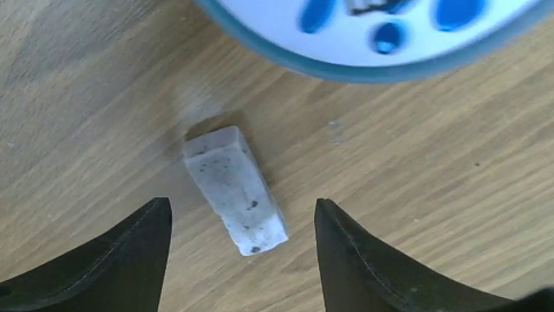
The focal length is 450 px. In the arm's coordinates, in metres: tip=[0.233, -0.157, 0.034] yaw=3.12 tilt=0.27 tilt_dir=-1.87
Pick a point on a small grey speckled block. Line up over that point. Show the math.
Small grey speckled block: pixel (218, 157)
Going straight down, the gripper lands at: (240, 187)
Gap right in the picture ≈ -0.007 m
Gap up in the picture ≈ 0.013 m
Picture right, in the arm's axes = (cos(yaw), sin(yaw)) = (cos(3.12), sin(3.12)) = (-1.000, 0.022)
Picture up, in the arm's axes = (-sin(yaw), cos(yaw)) = (-0.022, -1.000)
Move = gap right × picture right + gap up × picture up = -0.007 × (-1.000, 0.022) + 0.013 × (-0.022, -1.000) = (0.007, -0.013) m
Goal = tip + move = (0.233, -0.157) + (0.007, -0.013) = (0.240, -0.170) m
Distance to move = √(0.007² + (-0.013)²) = 0.015 m
Lined up to begin with (within 0.02 m)? 0.015 < 0.02, so yes
